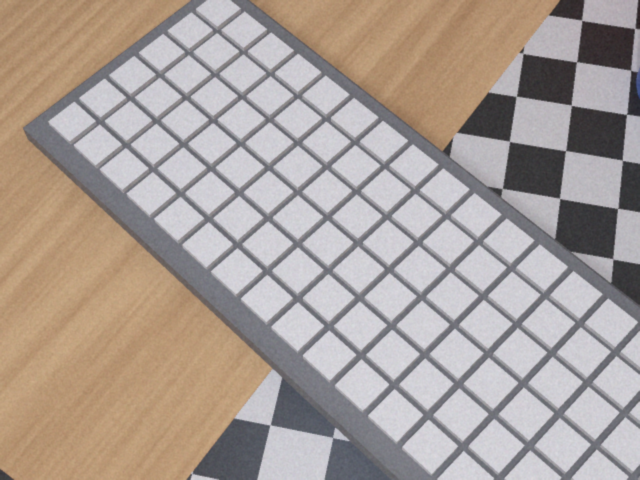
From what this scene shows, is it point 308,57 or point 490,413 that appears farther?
point 308,57

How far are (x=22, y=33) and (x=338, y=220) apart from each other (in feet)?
0.668

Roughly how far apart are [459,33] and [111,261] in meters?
0.213

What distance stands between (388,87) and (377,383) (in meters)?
0.165

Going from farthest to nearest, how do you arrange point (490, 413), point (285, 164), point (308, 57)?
1. point (308, 57)
2. point (285, 164)
3. point (490, 413)

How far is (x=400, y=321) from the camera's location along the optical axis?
472mm

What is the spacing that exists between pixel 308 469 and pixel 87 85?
0.217m

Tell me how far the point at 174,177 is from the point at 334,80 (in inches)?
3.68

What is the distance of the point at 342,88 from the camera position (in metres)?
0.533

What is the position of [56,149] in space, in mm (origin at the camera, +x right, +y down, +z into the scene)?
(-124, -43, 519)

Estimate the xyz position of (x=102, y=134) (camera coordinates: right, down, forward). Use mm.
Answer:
(-103, -50, 519)

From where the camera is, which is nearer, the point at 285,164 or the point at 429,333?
the point at 429,333

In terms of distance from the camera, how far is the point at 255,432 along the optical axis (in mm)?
467

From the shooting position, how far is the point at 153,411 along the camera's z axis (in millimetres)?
472

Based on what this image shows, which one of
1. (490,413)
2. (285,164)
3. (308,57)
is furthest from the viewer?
(308,57)

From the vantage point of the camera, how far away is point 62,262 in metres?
0.506

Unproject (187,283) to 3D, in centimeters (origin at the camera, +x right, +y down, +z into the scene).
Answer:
(-5.9, 1.9, 48.9)

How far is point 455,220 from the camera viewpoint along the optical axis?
1.629 ft

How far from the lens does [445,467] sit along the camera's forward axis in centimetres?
44.4

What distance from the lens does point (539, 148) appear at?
0.533 metres

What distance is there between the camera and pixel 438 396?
0.455m

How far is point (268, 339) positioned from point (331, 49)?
16.9cm

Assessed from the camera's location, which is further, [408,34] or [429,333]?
[408,34]
